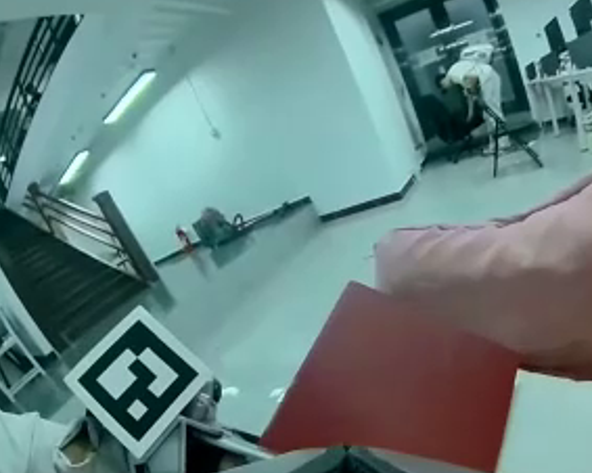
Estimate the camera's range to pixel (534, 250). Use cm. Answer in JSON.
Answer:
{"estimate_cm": 26.2}
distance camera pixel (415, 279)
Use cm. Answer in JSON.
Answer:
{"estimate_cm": 37.2}
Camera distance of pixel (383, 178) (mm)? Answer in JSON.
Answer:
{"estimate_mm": 3134}
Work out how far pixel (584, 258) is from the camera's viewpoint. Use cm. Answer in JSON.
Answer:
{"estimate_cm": 22.0}
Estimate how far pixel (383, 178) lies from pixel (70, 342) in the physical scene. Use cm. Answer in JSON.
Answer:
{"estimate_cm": 356.6}
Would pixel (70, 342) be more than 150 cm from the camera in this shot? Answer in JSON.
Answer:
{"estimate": true}
